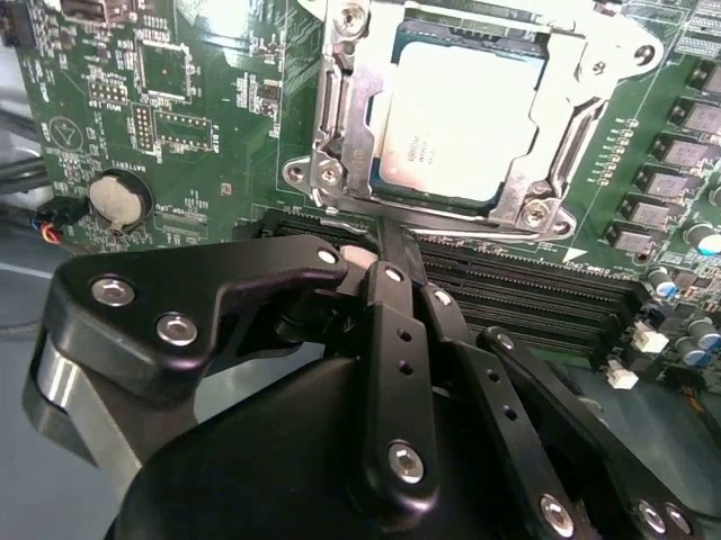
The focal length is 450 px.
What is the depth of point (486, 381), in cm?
9.1
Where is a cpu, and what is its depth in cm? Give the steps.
Position in the image: (457, 122)
Edge pixels: (449, 195), (472, 50)
Apparent size = sqrt((472 - 449)**2 + (195 - 50)**2) = 147 px
Real size ~ 4.4 cm
Depth = focal length * real size / apparent size = 450 * 4.4 / 147 = 13.5 cm
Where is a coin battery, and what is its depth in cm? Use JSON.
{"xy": [119, 199], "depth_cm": 16.6}
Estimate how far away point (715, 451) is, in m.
0.166
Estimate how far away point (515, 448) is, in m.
0.076
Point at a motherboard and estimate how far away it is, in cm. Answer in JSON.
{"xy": [181, 124], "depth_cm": 15.3}
